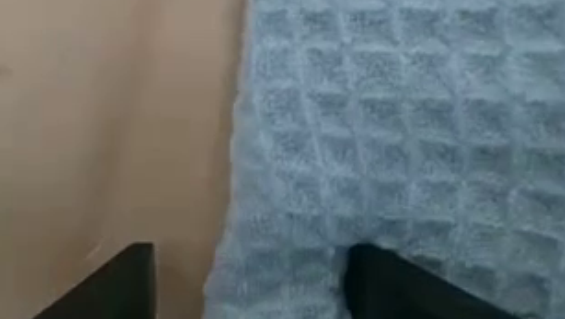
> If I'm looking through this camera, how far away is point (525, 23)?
The depth is 10.9 centimetres.
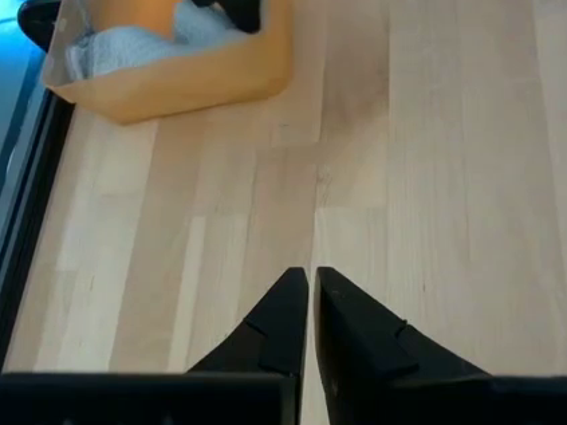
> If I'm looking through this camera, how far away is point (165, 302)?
The depth is 30.0 centimetres.
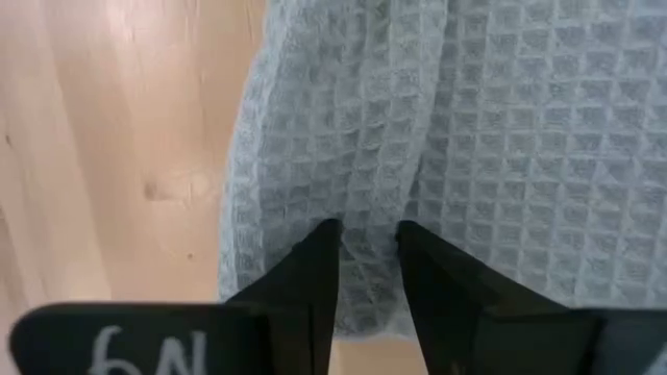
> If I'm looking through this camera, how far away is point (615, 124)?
The depth is 8.8 centimetres.
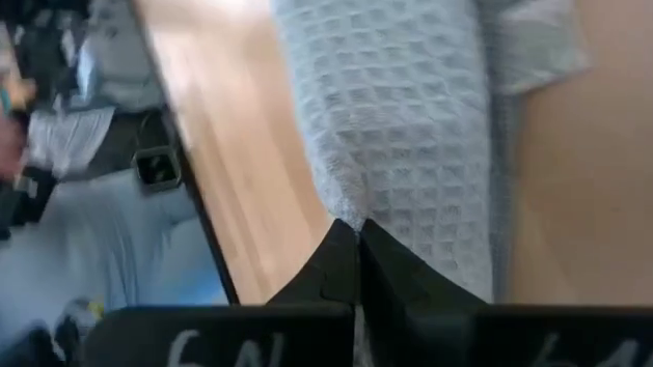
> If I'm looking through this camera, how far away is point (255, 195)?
The depth is 28.6 centimetres.
